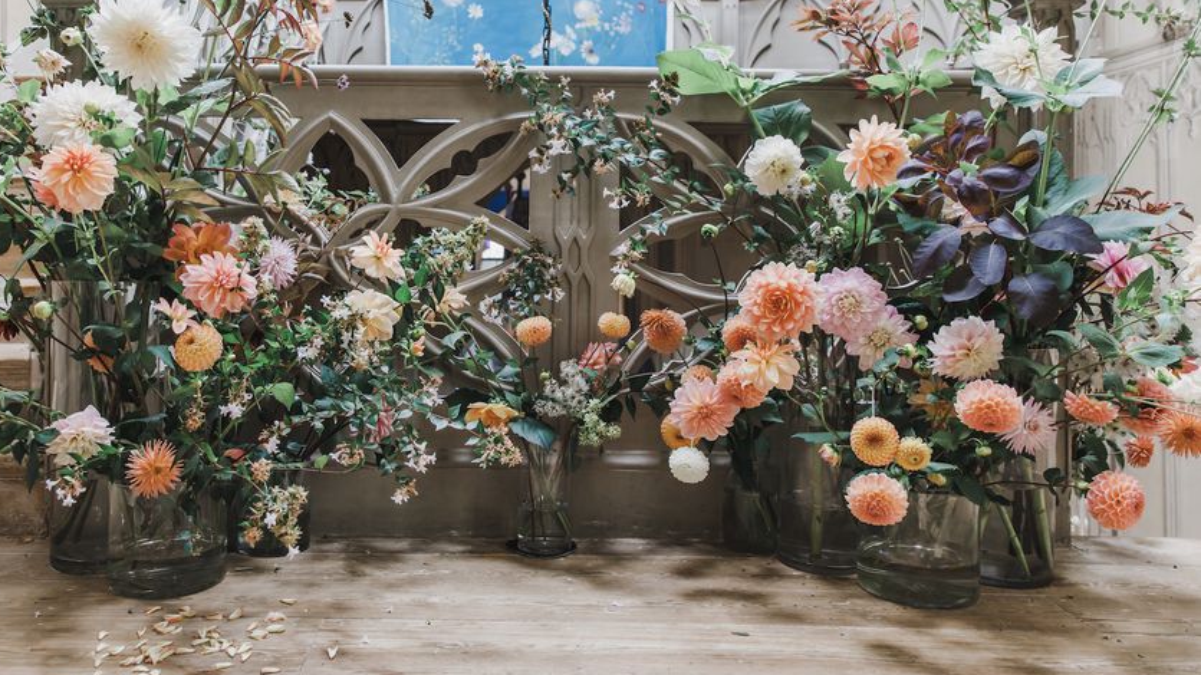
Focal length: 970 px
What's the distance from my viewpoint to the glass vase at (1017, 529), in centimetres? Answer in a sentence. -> In camera coordinates, the glass vase at (1017, 529) has a depth of 186.5 cm.
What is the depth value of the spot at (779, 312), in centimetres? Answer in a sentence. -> Along the camera's viewing axis, the spot at (779, 312) is 163.4 cm out.
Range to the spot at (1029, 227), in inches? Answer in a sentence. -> The spot at (1029, 227) is at a depth of 65.2 in.
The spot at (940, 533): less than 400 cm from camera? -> Yes.
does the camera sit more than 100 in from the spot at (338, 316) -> No.
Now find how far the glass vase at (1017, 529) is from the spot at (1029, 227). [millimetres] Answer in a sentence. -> The straight-line distance between the spot at (1029, 227) and the glass vase at (1017, 529) is 624 mm.
